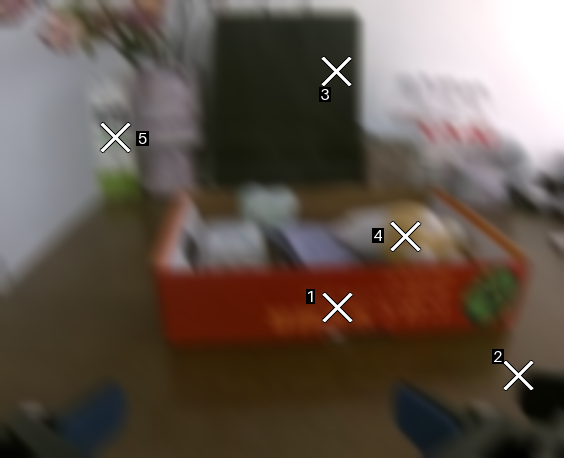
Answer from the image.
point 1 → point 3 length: 0.480 metres
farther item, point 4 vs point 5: Point 5
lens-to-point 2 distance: 0.299 metres
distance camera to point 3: 0.677 metres
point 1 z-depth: 0.333 metres
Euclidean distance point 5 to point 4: 0.570 metres
